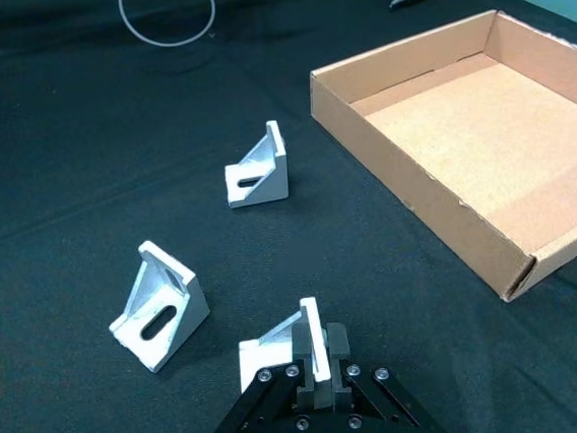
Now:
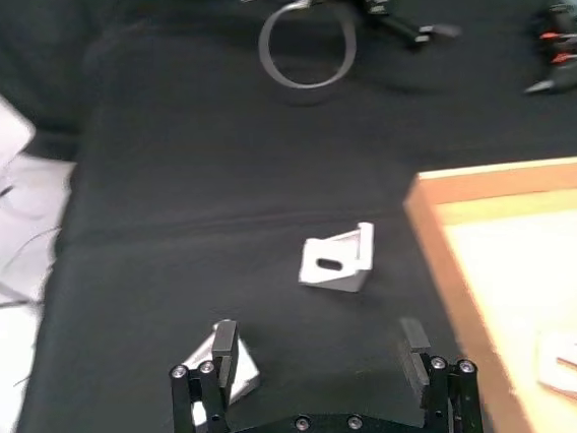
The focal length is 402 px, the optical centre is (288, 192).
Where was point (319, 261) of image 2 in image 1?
[240, 183]
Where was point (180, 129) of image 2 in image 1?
[63, 123]
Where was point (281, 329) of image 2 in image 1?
[221, 254]
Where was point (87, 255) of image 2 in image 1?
out of view
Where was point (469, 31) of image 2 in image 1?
out of view
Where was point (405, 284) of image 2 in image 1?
[334, 176]
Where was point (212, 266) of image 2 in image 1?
[129, 225]
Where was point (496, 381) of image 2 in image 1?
[444, 210]
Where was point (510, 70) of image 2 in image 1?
out of view
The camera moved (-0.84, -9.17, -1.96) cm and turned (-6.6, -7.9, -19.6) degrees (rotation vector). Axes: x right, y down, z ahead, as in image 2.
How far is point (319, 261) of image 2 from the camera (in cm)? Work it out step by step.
Match in image 1: (240, 183)
Lens distortion: small
Without the rotation = (240, 183) rotated by (6.6, 7.9, 19.6) degrees = (308, 131)
Parallax in y = 131 - 261 = -130 px
Pixels from centre = 131 - 192 = -61 px
Depth = (focal length * move down - pixels from centre * move ahead) / parallax = (402 * (-9.17) - (-61) * (-1.96)) / (-130) = (-3686.34 - 119.56) / (-130) = -3805.9 / (-130) = 29.3 cm
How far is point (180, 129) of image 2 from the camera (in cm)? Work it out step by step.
Match in image 1: (63, 123)
Lens distortion: small
Without the rotation = (63, 123) rotated by (6.6, 7.9, 19.6) degrees = (166, 19)
Parallax in y = 19 - 129 = -110 px
Pixels from centre = 19 - 192 = -173 px
Depth = (focal length * move down - pixels from centre * move ahead) / parallax = (402 * (-9.17) - (-173) * (-1.96)) / (-110) = (-3686.34 - 339.08) / (-110) = -4025.42 / (-110) = 36.6 cm
